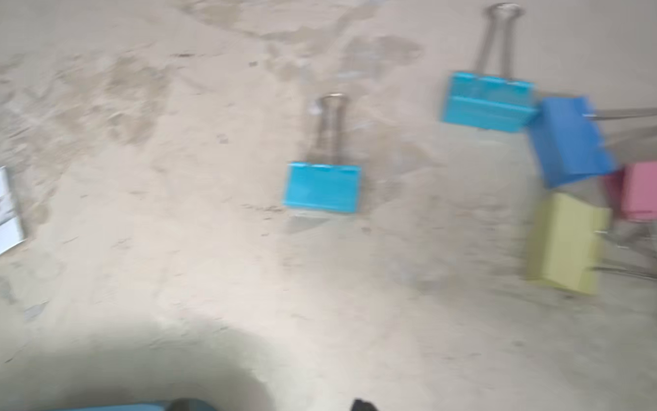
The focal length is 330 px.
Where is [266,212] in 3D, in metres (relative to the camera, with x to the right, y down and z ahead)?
(-0.051, 0.006, 0.261)

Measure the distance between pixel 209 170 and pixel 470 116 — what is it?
7.97 inches

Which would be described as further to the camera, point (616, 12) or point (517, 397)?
point (616, 12)

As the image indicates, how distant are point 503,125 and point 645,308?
134mm

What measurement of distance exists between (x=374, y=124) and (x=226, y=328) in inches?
7.39

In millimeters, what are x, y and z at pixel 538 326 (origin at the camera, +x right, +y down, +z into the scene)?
(131, 73, 233)

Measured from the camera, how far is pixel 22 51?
1.062ft

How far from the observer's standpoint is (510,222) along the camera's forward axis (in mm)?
252

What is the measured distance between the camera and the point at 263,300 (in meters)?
0.242

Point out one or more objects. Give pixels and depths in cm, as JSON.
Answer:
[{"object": "table", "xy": [136, 301], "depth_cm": 24.4}]

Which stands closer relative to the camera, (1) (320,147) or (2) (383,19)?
(1) (320,147)

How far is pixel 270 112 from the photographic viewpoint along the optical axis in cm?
28.5

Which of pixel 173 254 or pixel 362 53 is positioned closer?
pixel 173 254

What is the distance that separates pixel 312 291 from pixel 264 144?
4.72 inches

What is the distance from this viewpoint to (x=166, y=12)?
12.69 inches

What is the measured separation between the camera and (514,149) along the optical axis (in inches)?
10.52

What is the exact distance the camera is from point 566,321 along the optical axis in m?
0.233

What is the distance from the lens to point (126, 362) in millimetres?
231
